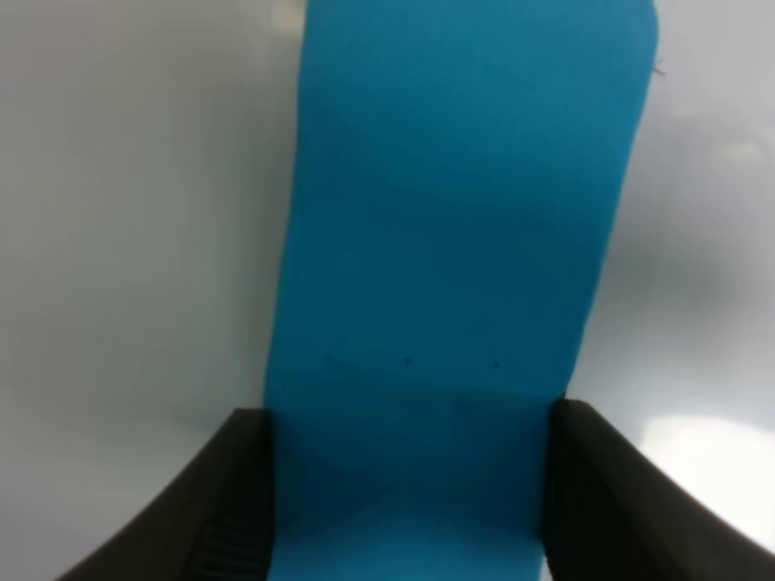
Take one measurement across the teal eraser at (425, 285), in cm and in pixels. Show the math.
Actual span ~ 4.9 cm
Edge pixels: (281, 270), (590, 304)
Apparent span = sqrt((590 - 281)**2 + (304 - 270)**2) = 311 px
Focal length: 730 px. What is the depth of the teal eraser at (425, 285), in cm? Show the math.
Distance = focal length * actual span / apparent span = 730 * 4.9 / 311 = 11.5 cm
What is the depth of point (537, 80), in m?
0.10
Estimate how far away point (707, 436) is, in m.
0.13
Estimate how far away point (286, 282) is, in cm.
11.2
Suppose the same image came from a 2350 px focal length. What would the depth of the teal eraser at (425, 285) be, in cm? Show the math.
Distance = focal length * actual span / apparent span = 2350 * 4.9 / 311 = 37.0 cm
